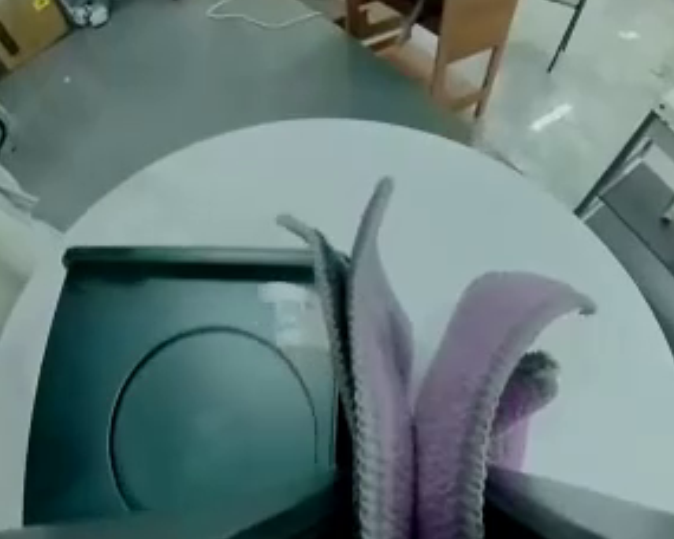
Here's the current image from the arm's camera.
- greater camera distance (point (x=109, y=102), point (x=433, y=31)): point (x=109, y=102)
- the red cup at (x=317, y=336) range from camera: not visible
